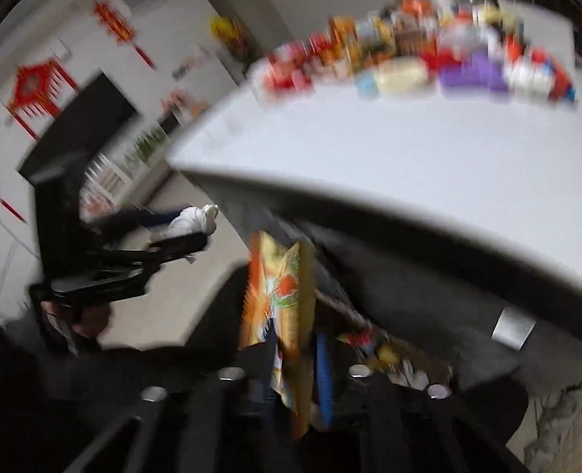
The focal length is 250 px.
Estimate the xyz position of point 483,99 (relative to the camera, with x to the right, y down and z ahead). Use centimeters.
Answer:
(18.4, -14.1, 16.5)

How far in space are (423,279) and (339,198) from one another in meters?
0.131

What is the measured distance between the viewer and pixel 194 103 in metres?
2.216

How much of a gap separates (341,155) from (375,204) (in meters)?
0.062

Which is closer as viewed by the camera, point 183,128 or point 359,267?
point 359,267

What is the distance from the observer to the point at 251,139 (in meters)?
0.297

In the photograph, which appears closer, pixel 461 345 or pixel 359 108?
pixel 359 108

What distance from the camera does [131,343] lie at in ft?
4.396

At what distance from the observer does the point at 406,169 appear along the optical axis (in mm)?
158

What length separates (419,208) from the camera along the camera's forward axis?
0.446 ft

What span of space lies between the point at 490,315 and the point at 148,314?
5.688 ft

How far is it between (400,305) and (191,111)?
2641 mm

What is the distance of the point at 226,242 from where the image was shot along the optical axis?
1416mm

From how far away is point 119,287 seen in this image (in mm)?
144

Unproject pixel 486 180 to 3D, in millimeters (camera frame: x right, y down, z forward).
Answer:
(123, -40, 122)

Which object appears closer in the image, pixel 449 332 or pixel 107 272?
pixel 107 272

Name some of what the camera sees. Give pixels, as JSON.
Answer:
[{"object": "orange-yellow snack bag", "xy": [280, 303]}, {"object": "white tissue wad", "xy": [193, 221]}]

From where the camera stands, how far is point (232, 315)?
1.363 ft
